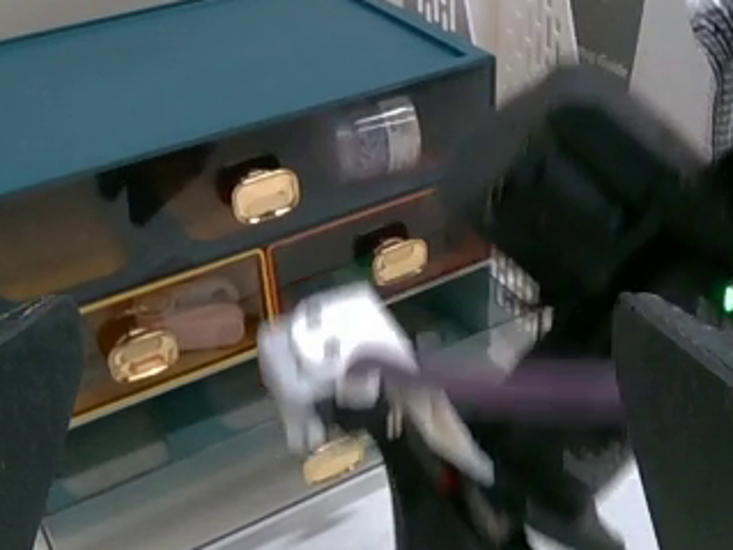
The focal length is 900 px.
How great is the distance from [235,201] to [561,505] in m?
0.25

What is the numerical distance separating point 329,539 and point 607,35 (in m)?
0.42

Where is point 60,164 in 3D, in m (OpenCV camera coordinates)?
(-0.154, -0.056, 0.452)

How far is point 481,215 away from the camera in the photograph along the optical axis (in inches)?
11.55

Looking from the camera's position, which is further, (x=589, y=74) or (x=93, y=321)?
(x=93, y=321)

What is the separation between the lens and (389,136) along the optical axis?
529 millimetres

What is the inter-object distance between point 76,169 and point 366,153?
16.7cm

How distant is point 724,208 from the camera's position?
28.0 cm

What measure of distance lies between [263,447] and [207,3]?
320 millimetres

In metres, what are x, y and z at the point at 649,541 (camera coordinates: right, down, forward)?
(0.163, 0.153, 0.525)

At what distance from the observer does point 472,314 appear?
25.26 inches

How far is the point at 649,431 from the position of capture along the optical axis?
5.28 inches

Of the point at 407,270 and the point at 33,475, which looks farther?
the point at 407,270

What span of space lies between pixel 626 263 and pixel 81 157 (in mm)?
286

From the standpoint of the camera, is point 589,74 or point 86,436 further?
point 86,436

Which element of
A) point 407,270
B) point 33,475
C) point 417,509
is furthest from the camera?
point 407,270

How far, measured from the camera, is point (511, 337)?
67.6 centimetres

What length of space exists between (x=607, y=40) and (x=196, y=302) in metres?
0.38

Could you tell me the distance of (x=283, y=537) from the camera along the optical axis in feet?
1.79

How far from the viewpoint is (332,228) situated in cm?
54.0

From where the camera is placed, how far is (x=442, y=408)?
29.8 cm

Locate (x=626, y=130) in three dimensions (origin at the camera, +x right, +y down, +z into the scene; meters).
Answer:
(0.082, -0.046, 0.280)

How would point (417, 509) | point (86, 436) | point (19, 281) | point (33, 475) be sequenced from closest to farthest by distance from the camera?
point (33, 475) → point (417, 509) → point (19, 281) → point (86, 436)
